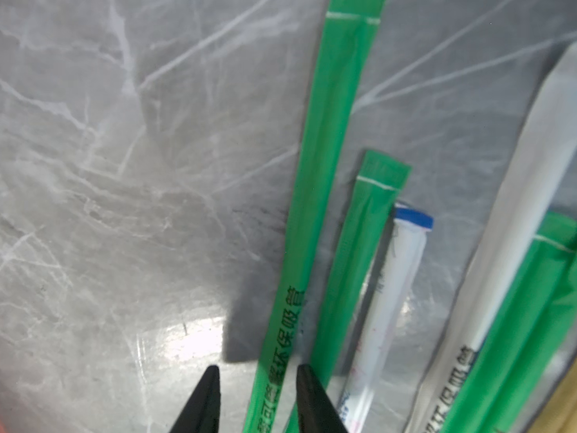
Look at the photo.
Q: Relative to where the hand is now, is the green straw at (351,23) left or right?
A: right
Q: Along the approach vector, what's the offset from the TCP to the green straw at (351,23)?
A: 0.026 m
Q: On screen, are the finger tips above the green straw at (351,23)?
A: no
